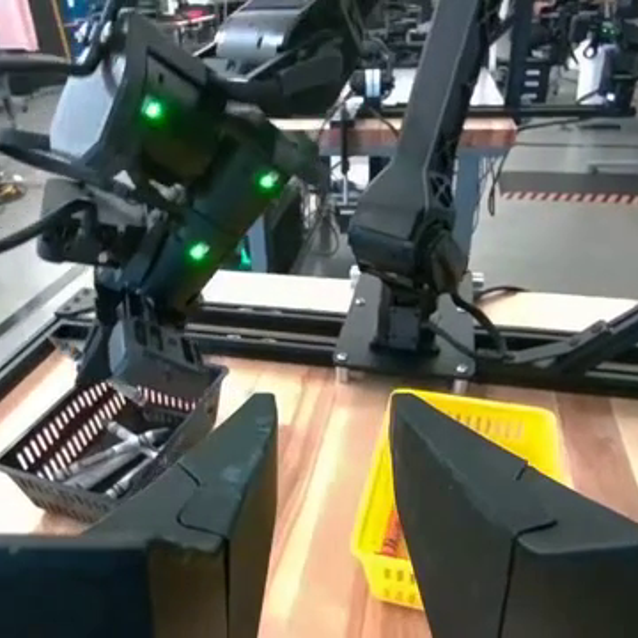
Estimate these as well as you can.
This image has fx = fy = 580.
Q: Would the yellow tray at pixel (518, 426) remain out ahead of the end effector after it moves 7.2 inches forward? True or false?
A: True.
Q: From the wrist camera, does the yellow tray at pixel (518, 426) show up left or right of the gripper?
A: Right.
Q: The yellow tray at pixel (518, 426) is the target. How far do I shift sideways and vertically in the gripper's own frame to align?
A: Right: 6.0 inches, down: 5.9 inches.
